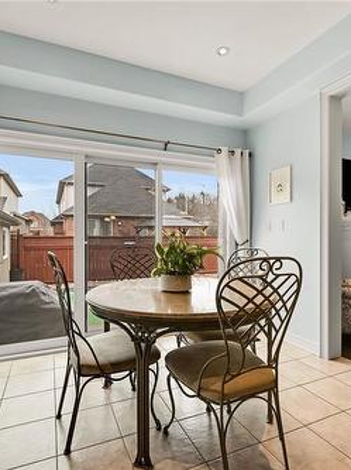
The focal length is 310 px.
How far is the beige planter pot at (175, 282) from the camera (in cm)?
188.9
